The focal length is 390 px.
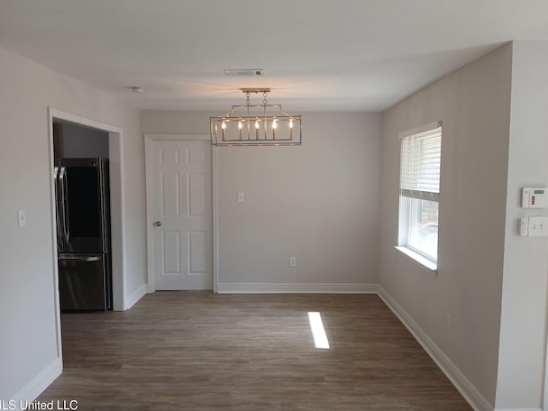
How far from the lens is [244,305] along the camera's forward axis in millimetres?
4598

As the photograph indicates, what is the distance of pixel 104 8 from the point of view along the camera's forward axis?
6.08 ft

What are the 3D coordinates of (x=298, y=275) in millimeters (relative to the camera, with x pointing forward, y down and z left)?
(5107, 924, -328)

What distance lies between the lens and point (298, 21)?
78.1 inches

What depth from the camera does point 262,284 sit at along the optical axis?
5.12 m

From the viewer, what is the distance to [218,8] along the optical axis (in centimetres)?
184

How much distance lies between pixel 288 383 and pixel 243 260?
7.75 feet

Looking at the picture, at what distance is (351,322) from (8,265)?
3067mm

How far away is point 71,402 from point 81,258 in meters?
1.97

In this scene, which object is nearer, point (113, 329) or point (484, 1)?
point (484, 1)

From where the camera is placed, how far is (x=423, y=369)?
3.07 metres

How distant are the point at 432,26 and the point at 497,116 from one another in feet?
2.40

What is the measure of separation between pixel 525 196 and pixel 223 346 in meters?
2.64

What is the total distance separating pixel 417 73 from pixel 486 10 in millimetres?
1206

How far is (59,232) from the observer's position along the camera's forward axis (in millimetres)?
4240

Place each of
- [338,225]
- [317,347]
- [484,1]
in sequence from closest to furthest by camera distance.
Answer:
[484,1] < [317,347] < [338,225]

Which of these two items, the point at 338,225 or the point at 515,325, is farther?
the point at 338,225

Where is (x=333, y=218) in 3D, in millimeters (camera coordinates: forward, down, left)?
(5029, 171, -780)

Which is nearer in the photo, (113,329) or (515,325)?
(515,325)

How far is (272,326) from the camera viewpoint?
12.9 feet

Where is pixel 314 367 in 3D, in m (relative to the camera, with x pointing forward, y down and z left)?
(3.09, 1.30, -0.32)

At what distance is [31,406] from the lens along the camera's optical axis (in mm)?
2625

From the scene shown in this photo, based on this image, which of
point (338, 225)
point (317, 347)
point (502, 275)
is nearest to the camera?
point (502, 275)
